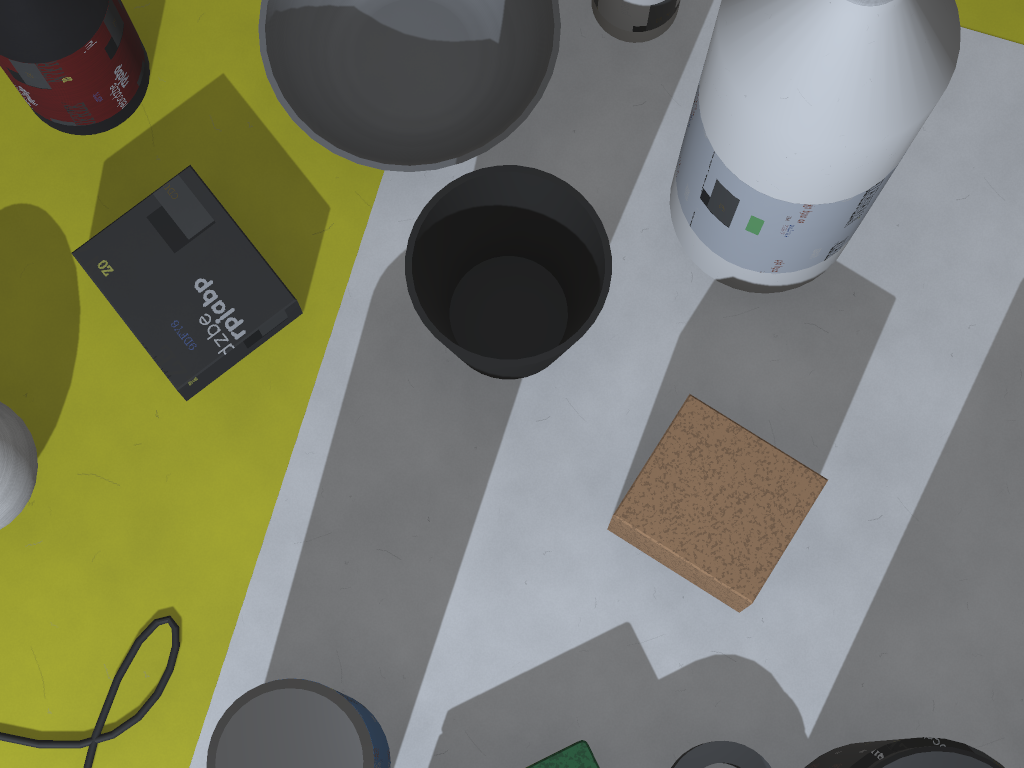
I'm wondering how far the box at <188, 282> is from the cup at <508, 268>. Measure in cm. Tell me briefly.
approx 14.8 centimetres
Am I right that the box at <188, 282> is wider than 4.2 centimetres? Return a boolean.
true
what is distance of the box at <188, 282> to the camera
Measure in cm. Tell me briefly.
Approximately 94.4 centimetres.
